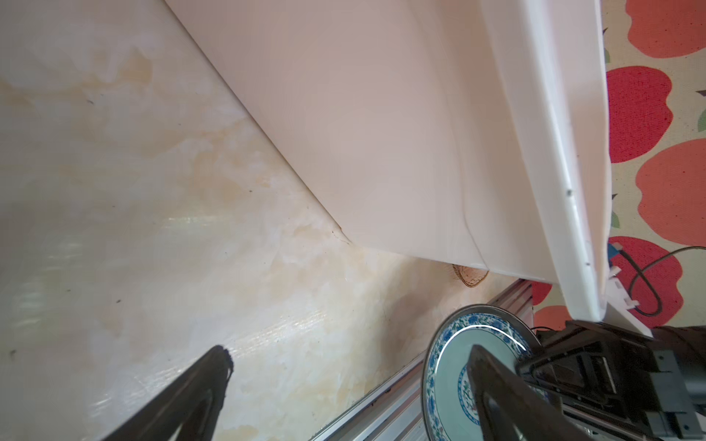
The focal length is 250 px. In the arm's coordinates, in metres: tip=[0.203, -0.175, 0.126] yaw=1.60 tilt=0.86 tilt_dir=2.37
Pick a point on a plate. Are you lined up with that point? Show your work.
Plate: at (447, 366)
Going straight down, the gripper lands at: (243, 300)
Error right in the picture ≈ 0.178 m
Error up in the picture ≈ -0.076 m
Picture right, in the arm's axes = (cos(yaw), sin(yaw)) = (cos(1.60), sin(1.60)) = (-0.029, 1.000)
Picture up, in the arm's axes = (-sin(yaw), cos(yaw)) = (-1.000, -0.029)
Move = error right * picture right + error up * picture up = 0.178 * (-0.029, 1.000) + (-0.076) * (-1.000, -0.029) = (0.071, 0.180) m
Goal = tip + move = (0.203, -0.175) + (0.071, 0.180) = (0.274, 0.005) m
Length of the move = sqrt(0.071^2 + 0.180^2) = 0.193 m
Lined up (within 0.02 m)? 0.193 >= 0.02, so no
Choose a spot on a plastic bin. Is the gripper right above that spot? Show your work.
Plastic bin: at (381, 133)
Going straight down, the gripper lands at: (243, 300)
Error right in the picture ≈ 0.025 m
Error up in the picture ≈ 0.090 m
Picture right, in the arm's axes = (cos(yaw), sin(yaw)) = (cos(1.60), sin(1.60)) = (-0.029, 1.000)
Picture up, in the arm's axes = (-sin(yaw), cos(yaw)) = (-1.000, -0.029)
Move = error right * picture right + error up * picture up = 0.025 * (-0.029, 1.000) + 0.090 * (-1.000, -0.029) = (-0.091, 0.022) m
Goal = tip + move = (0.203, -0.175) + (-0.091, 0.022) = (0.112, -0.153) m
Length of the move = sqrt((-0.091)^2 + 0.022^2) = 0.094 m
Lined up (within 0.02 m)? 0.094 >= 0.02, so no
